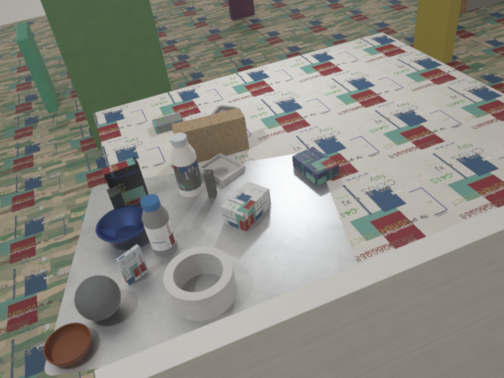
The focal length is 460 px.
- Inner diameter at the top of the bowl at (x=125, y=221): 9 centimeters
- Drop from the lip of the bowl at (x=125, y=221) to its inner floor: 3 centimeters
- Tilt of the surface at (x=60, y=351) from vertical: 90°
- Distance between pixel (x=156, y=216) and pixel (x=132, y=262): 8 centimeters
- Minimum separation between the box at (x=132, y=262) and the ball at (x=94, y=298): 2 centimeters
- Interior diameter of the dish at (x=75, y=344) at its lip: 6 centimeters
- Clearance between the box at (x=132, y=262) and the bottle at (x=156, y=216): 3 centimeters
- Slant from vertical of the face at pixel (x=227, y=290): 1°
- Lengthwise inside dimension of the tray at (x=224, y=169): 7 centimeters
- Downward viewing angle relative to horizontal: 38°
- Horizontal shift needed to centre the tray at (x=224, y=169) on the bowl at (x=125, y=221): 24 centimeters
